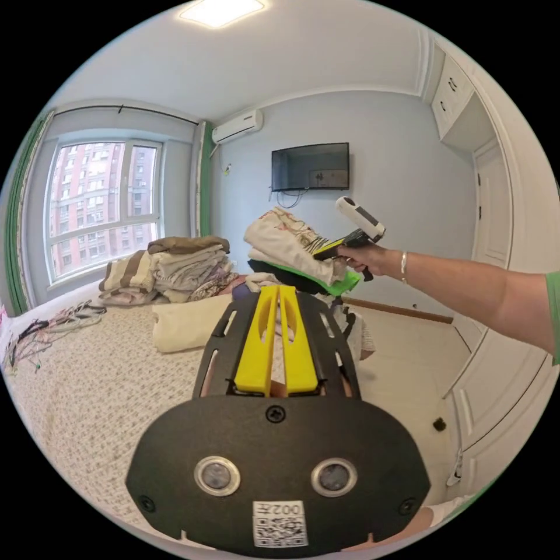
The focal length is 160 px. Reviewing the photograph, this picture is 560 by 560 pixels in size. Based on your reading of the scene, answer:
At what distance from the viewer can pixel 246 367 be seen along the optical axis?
2.68 inches

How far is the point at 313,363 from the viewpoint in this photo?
0.234 feet

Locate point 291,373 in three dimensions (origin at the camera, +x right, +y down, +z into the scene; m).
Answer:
(0.004, 0.039, 0.066)

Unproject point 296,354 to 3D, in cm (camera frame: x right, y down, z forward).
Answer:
(0.6, 3.3, 7.5)

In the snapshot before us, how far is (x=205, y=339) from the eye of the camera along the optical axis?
1.665ft

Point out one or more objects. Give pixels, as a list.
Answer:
- patterned bed (87, 380)
- white short sleeve (280, 236)

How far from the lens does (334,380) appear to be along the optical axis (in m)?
0.063

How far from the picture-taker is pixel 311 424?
4.2 centimetres

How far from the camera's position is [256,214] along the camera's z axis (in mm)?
2469

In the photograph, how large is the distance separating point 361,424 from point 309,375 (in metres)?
0.030

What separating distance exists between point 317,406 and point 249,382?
2.9 centimetres

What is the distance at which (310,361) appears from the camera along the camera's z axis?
7.2 cm

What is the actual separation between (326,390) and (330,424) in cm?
1.7

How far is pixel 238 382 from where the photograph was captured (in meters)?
0.061
